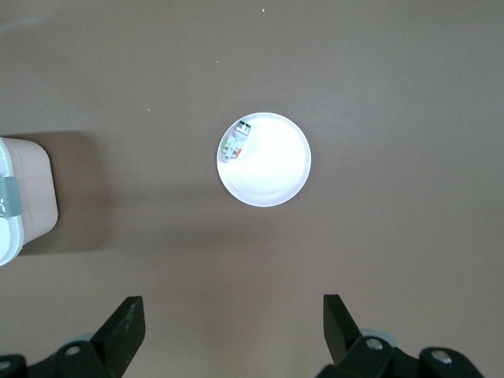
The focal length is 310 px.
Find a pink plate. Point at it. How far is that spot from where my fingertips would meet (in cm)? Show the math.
Where the fingertips would meet: at (233, 301), depth ≈ 16.4 cm
Pink plate: at (276, 185), depth ≈ 61.8 cm
Ahead = object depth - fingertip depth = 61.8 - 16.4 = 45.4 cm
Right of the fingertips ≈ 5.7 cm
Down from the fingertips ≈ -6.9 cm
Straight-line distance = √(ahead² + right² + down²) = √(45.4² + 5.7² + (-6.9)²) = 46.3 cm
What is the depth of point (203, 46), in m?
0.592
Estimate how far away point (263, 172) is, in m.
0.616
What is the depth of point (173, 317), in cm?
67.0
